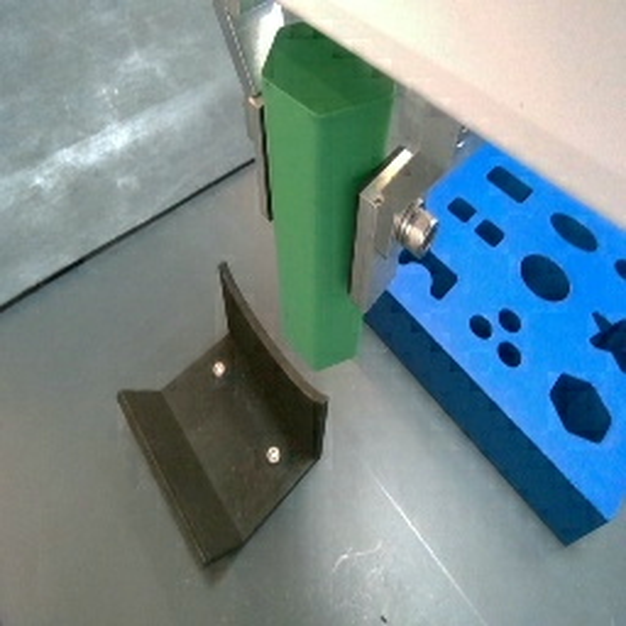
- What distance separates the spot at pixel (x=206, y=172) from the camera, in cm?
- It's about 45.0 cm away.
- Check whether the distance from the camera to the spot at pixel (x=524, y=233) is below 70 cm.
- Yes.
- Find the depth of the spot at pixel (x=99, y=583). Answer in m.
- Looks like 0.261 m.
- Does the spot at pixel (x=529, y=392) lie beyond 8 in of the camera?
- Yes.
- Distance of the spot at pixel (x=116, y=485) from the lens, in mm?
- The depth is 292 mm.
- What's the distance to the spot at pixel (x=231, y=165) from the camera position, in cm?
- I'd say 46.4 cm.
